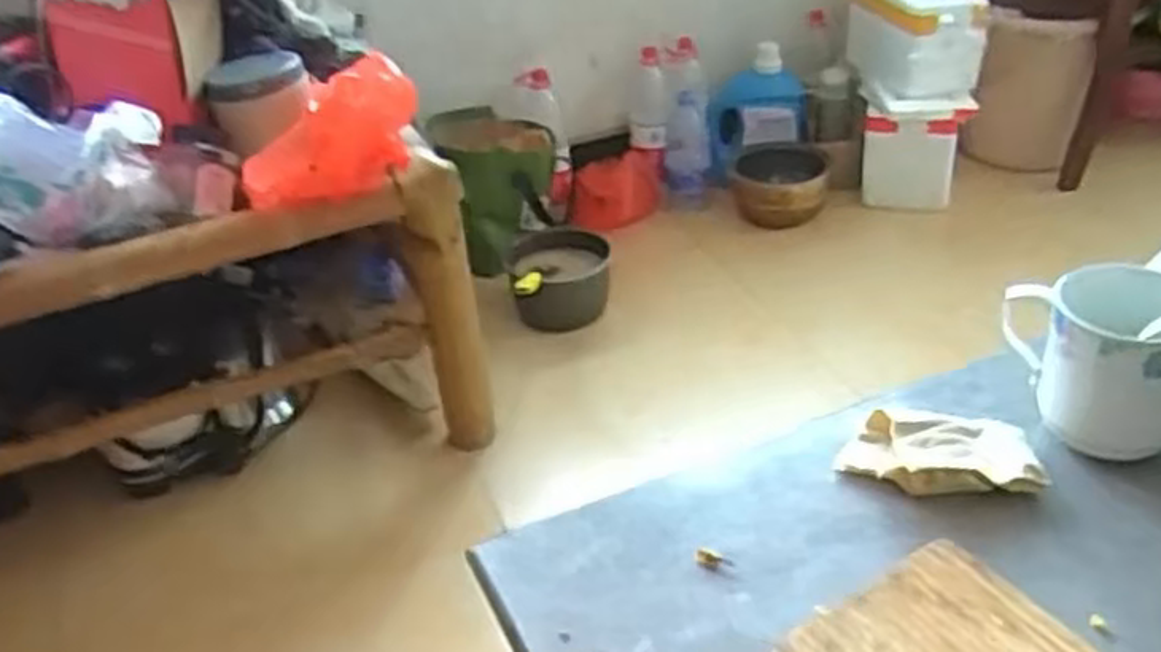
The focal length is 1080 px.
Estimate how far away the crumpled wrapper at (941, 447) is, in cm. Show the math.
Edge pixels: (837, 454), (1049, 479)
Real size: about 12.2 cm
Size in pixels = sqrt((1049 - 837)^2 + (479 - 454)^2) = 213 px
Depth = focal length * real size / size in pixels = 1080 * 12.2 / 213 = 61.9 cm
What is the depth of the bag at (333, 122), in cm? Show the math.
Edge pixels: (246, 196), (417, 93)
Real size: about 23.8 cm
Size in pixels = sqrt((417 - 246)^2 + (196 - 93)^2) = 200 px
Depth = focal length * real size / size in pixels = 1080 * 23.8 / 200 = 128.5 cm
